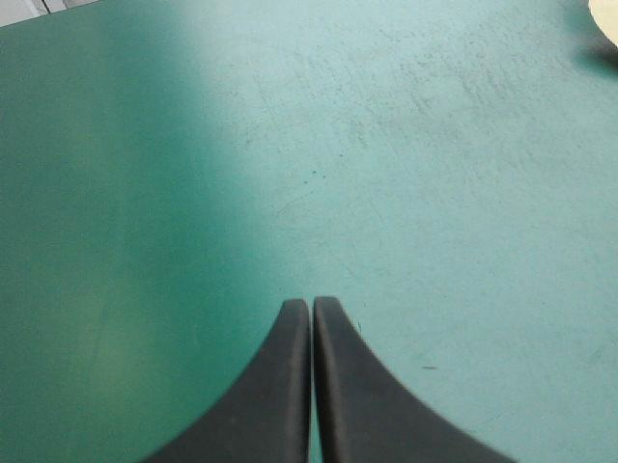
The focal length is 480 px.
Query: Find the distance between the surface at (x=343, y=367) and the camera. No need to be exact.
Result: roughly 8 centimeters
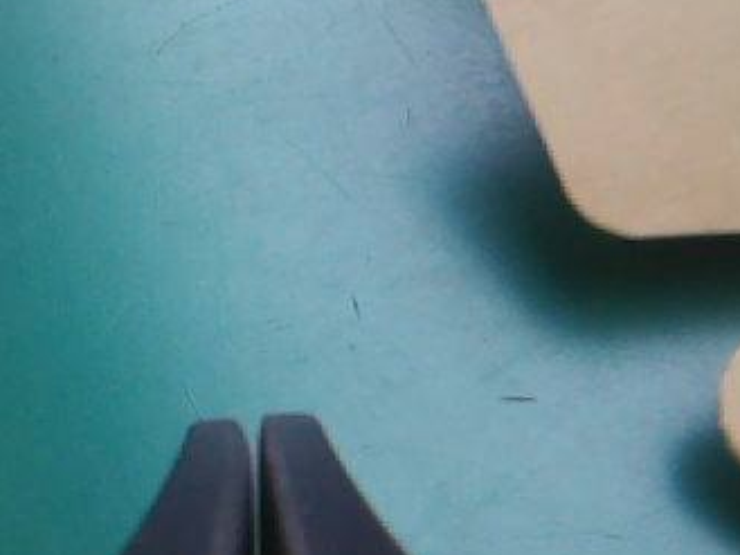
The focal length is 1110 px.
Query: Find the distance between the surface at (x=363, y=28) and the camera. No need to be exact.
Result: roughly 33 centimeters
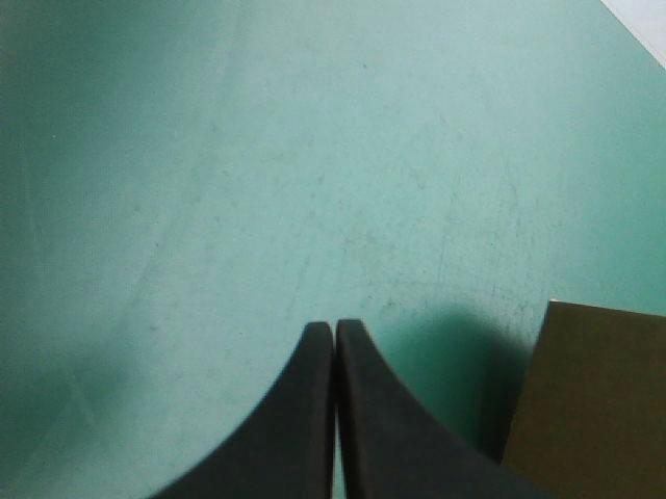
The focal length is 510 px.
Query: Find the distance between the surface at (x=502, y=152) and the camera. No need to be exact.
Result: roughly 33 centimeters
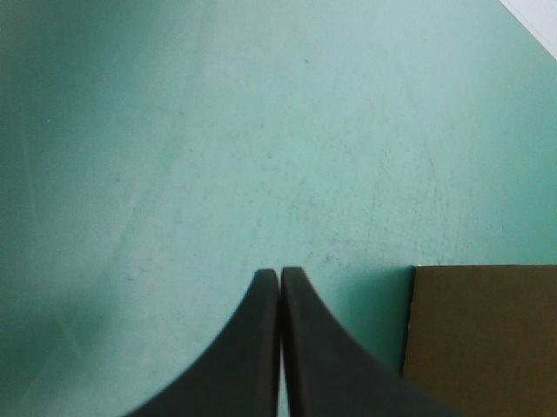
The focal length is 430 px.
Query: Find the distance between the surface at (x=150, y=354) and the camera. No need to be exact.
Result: roughly 19 centimeters
